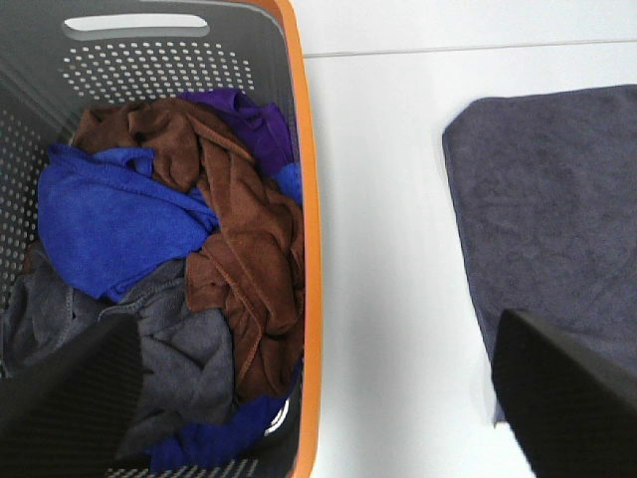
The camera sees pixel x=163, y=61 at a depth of 44.5 centimetres.
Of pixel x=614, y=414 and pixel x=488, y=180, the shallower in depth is pixel x=614, y=414.
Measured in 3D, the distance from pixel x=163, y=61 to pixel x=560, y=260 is 42.5 centimetres.
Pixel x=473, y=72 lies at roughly 55.4 centimetres from the camera.
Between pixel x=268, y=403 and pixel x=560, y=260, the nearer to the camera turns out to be pixel x=268, y=403.
